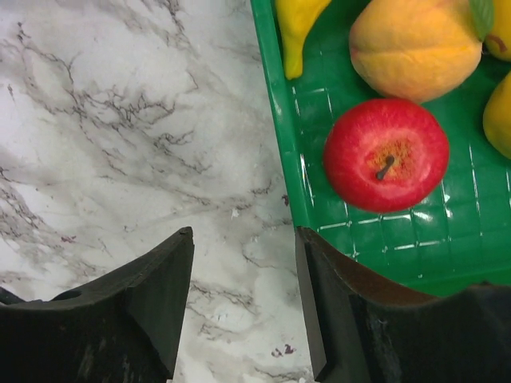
Suppose the image is cut down the middle and the two halves trade places. Would the red apple at x=385, y=154 then sit in the right-hand half?
no

If the camera image were flipped horizontally, on which side of the banana at x=297, y=27 would the red apple at x=385, y=154 appear, left or right?
left

